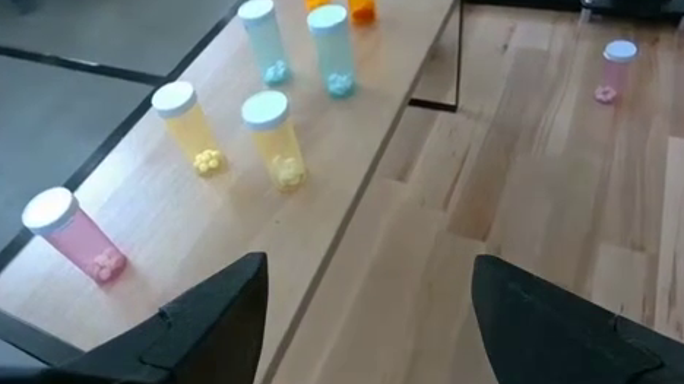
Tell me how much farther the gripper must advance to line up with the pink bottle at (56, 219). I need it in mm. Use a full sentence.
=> Along the tool axis, the pink bottle at (56, 219) sits beyond the tool tip by 123 millimeters.
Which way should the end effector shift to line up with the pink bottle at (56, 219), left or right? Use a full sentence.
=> With respect to the fingers, the pink bottle at (56, 219) is located on the left.
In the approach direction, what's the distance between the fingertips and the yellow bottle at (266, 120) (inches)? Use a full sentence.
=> Along where the gripper points, the separation between its tips and the yellow bottle at (266, 120) is 6.2 inches.
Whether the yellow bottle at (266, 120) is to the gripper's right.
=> no
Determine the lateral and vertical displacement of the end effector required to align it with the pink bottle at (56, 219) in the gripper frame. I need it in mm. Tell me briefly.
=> Go 153 millimeters left and 37 millimeters down.
